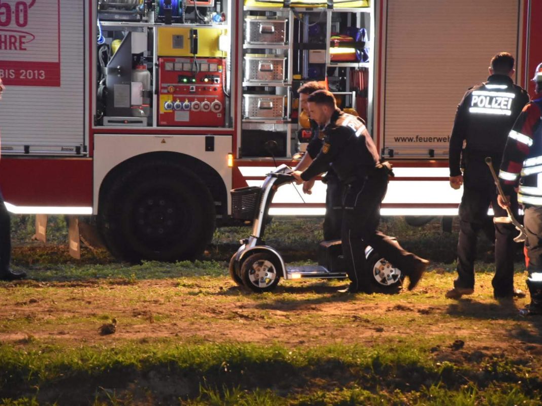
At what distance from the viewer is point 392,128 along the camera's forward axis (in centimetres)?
1834

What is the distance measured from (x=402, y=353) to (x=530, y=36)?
9069mm

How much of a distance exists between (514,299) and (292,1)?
568 centimetres

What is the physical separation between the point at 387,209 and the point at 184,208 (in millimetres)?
2146

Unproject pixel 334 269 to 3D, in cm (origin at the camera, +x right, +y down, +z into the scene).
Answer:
(52, 54, 1453)

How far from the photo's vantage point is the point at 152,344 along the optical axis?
33.6ft

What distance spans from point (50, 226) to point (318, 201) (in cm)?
704

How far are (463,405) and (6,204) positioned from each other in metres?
9.04

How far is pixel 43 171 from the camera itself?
1740 cm

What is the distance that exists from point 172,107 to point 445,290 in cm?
435

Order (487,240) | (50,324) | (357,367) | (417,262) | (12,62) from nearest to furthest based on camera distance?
(357,367) → (50,324) → (417,262) → (12,62) → (487,240)

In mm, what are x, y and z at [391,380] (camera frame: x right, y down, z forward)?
(648, 951, 9559)

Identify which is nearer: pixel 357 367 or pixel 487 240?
pixel 357 367

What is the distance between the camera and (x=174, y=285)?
1533cm

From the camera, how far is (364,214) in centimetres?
1369

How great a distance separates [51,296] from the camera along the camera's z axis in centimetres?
1374

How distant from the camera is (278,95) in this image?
18.6 metres

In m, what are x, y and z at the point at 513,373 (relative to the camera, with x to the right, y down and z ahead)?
(1.32, 0.93, 9.69)

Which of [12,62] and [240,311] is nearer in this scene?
[240,311]

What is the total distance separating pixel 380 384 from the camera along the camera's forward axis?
951cm

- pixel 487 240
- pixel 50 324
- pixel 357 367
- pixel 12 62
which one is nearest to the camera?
pixel 357 367

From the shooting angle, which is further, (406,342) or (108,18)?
(108,18)

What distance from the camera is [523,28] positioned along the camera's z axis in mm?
18409
